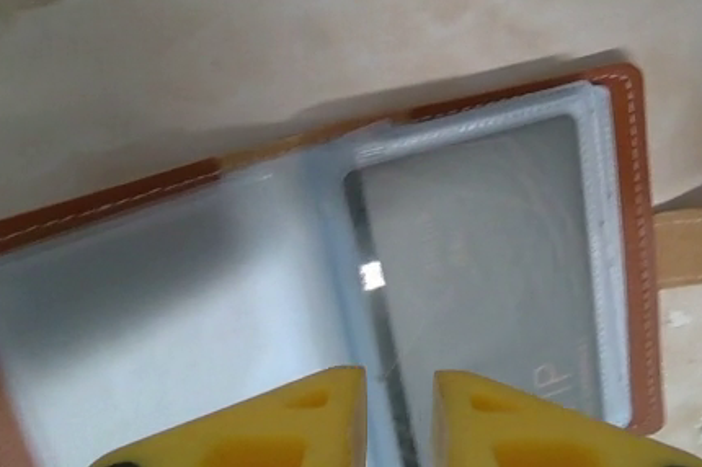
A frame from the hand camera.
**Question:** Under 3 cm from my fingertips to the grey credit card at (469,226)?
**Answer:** Nope.

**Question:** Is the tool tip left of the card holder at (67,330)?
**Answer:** Nope.

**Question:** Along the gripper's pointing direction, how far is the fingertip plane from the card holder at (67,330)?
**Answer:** Approximately 3.3 cm.

